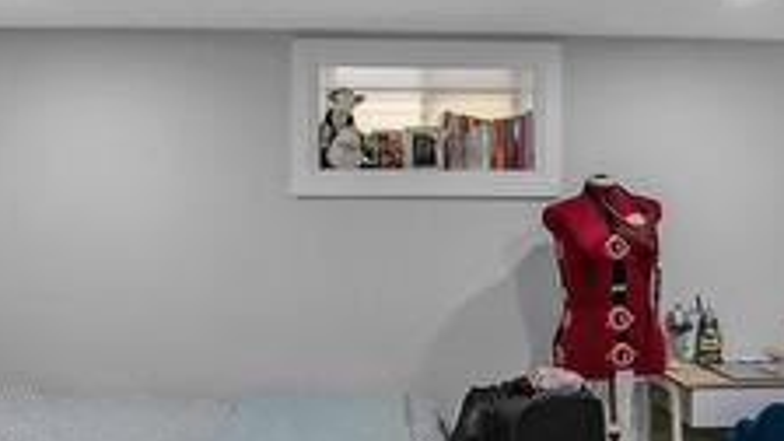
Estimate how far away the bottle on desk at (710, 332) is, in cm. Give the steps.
Edge pixels: (701, 299), (701, 365)
Real span: about 27.0 cm
Span in the image = 365 - 299 = 66 px
Focal length: about 920 px
Distance from the camera = focal length * real span / span in the image = 920 * 27.0 / 66 = 376.4 cm
